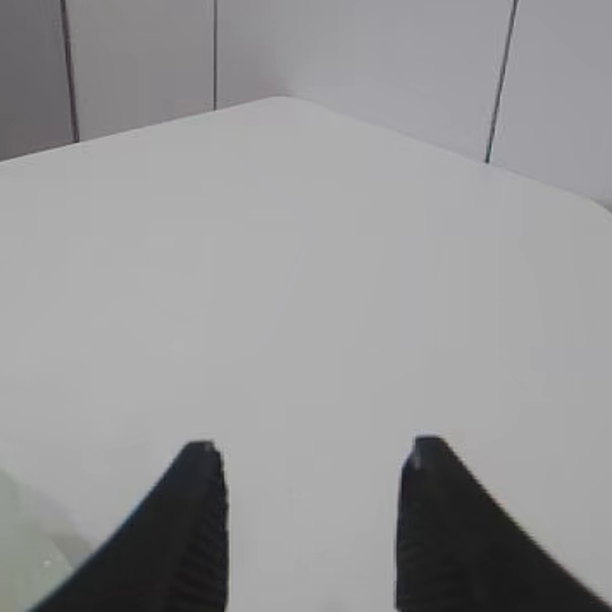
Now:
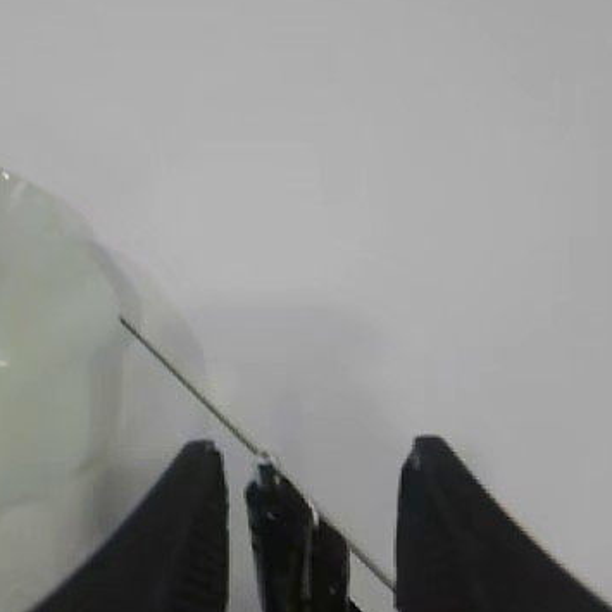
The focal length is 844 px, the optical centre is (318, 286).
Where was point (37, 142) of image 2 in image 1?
[23, 435]
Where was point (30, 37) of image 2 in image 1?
[27, 339]
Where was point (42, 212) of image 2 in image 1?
[2, 494]
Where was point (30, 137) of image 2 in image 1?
[17, 430]
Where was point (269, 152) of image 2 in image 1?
[267, 414]
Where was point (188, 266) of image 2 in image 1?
hidden
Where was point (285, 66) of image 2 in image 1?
[281, 332]
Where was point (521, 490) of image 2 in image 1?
out of view
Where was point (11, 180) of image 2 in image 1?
out of view
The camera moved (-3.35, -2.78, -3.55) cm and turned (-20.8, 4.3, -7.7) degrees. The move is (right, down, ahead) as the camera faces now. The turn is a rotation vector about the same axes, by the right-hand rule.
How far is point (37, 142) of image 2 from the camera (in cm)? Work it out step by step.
In image 1: (23, 435)
Lens distortion: small
Without the rotation = (23, 435) rotated by (20.8, -4.3, 7.7) degrees = (-51, 78)
Parallax in x = -51 - 37 = -88 px
Pixels from centre = -51 - 318 = -369 px
Depth = (focal length × move right - pixels from centre × move ahead) / parallax = (844 × (-3.35) - (-369) × (-3.55)) / (-88) = (-2827.4 - 1309.95) / (-88) = -4137.35 / (-88) = 47.0 cm
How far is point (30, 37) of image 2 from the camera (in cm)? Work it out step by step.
In image 1: (27, 339)
Lens distortion: small
Without the rotation = (27, 339) rotated by (20.8, -4.3, 7.7) degrees = (-48, -27)
Parallax in x = -48 - 30 = -78 px
Pixels from centre = -48 - 318 = -366 px
Depth = (focal length × move right - pixels from centre × move ahead) / parallax = (844 × (-3.35) - (-366) × (-3.55)) / (-78) = (-2827.4 - 1299.3) / (-78) = -4126.7 / (-78) = 52.9 cm
